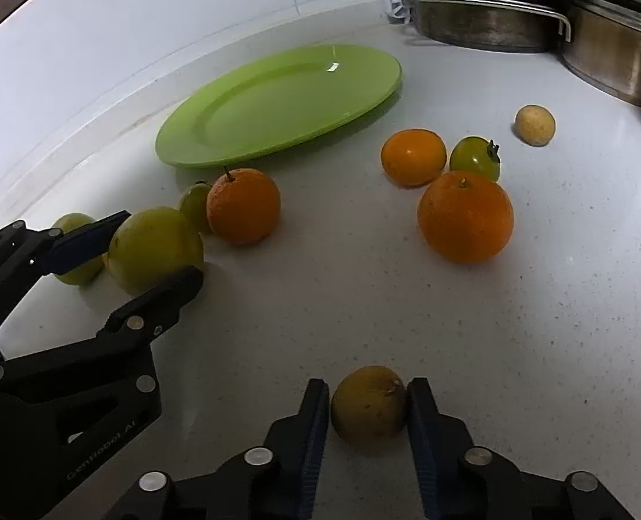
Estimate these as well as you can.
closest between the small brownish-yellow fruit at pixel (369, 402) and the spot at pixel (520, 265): The small brownish-yellow fruit at pixel (369, 402).
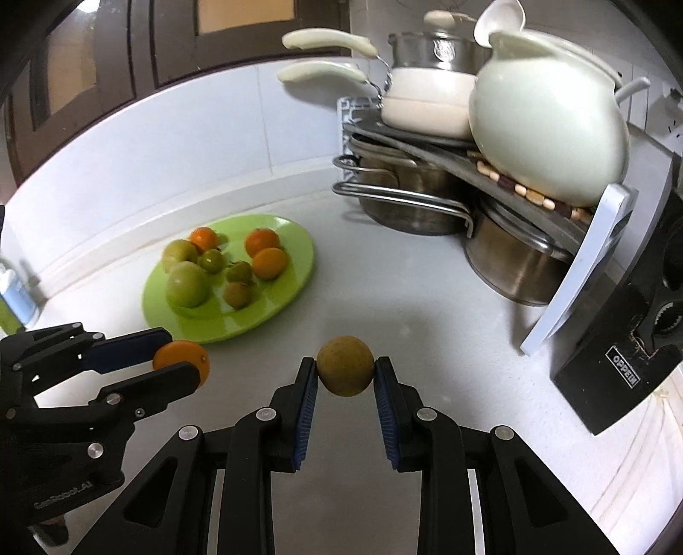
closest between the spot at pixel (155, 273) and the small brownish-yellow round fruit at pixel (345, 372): The small brownish-yellow round fruit at pixel (345, 372).
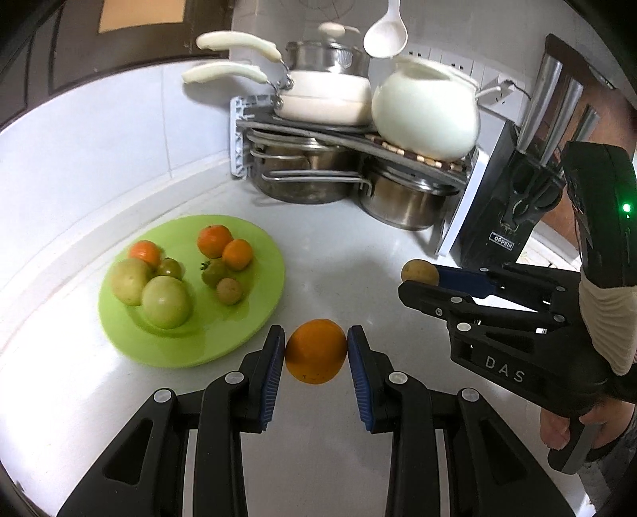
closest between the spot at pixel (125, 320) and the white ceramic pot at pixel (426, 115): The spot at pixel (125, 320).
